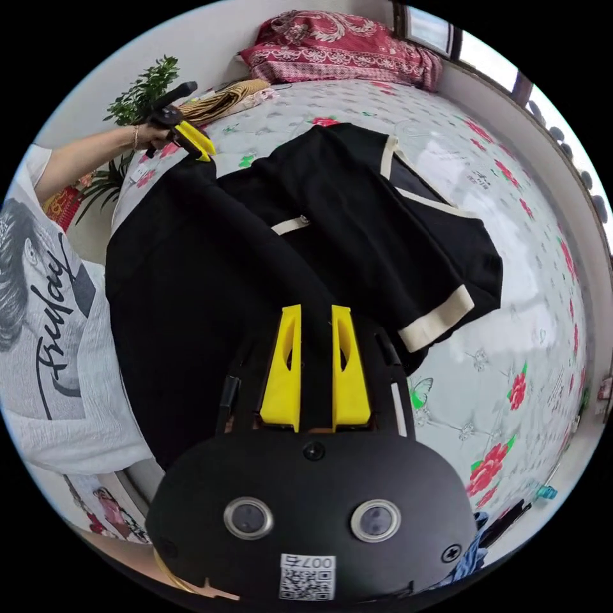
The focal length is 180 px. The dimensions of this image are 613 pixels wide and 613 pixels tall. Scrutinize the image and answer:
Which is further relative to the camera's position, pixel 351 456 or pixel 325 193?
pixel 325 193

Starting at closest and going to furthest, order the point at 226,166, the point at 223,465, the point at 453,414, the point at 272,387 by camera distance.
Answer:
the point at 223,465, the point at 272,387, the point at 453,414, the point at 226,166

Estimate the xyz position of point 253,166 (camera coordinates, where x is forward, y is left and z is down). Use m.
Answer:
(0.205, 0.076, -0.217)

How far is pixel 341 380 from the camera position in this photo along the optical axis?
0.071 metres

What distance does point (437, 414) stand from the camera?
15.7 centimetres

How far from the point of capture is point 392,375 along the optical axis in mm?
72

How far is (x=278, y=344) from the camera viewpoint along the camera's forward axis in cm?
8.9

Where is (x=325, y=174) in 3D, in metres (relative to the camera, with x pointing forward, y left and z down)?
(0.190, -0.026, -0.181)

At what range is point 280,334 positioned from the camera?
9.4cm

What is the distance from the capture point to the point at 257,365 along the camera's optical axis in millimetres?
79

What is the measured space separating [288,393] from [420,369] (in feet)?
0.553

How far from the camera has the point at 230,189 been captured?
8.02 inches

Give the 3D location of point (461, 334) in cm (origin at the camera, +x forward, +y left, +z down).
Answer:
(17.0, -19.2, 2.6)

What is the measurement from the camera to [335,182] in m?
0.188

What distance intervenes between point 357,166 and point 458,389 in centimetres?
32.1

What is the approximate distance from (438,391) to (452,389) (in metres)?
0.023

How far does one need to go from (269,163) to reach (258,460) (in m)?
0.298

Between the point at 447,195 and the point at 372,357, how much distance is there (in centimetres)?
32.0

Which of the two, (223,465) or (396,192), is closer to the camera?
(223,465)

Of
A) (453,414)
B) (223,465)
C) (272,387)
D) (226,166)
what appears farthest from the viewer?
(226,166)

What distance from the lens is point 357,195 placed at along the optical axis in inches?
7.27

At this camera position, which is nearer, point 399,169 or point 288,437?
point 288,437

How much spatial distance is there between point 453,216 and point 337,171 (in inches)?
7.22
